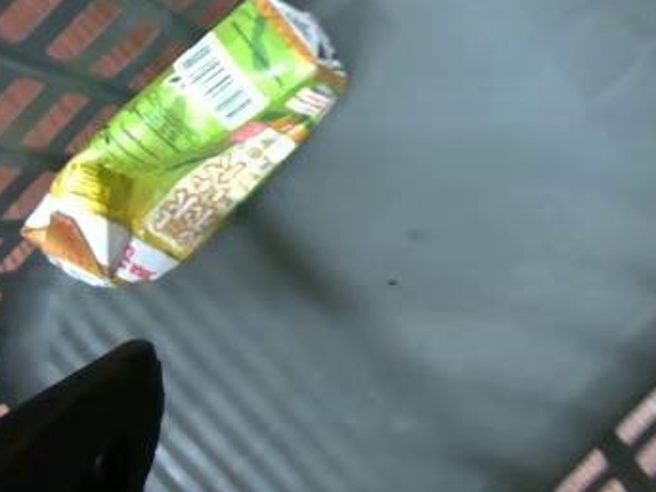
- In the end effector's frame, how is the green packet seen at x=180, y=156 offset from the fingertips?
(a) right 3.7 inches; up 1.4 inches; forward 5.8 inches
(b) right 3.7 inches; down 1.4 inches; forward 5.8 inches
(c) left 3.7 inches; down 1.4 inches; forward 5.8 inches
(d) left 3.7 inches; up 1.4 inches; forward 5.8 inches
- c
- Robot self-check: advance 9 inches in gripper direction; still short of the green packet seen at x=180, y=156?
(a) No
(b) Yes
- a
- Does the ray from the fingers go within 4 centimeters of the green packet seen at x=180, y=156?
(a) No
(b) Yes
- a
